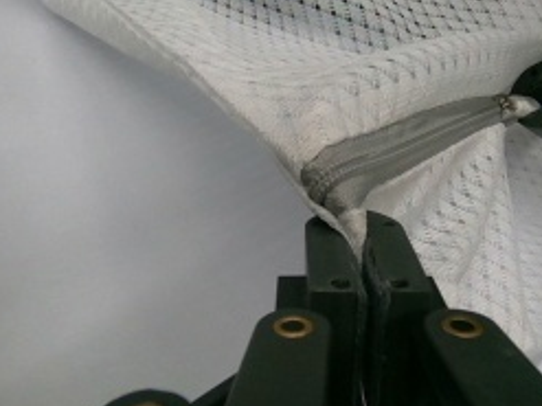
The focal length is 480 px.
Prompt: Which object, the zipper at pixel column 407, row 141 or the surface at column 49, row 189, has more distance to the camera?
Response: surface at column 49, row 189

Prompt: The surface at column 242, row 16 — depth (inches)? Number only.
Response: 8.4

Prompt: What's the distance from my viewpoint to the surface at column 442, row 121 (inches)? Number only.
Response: 6.6

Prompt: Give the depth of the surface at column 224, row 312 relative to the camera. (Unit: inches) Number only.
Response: 6.2

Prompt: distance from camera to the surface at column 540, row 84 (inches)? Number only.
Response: 7.1

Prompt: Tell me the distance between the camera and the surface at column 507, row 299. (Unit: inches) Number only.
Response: 6.3

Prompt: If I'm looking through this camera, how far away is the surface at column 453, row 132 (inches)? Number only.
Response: 6.6

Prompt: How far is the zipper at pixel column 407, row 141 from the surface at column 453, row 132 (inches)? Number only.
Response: 0.9

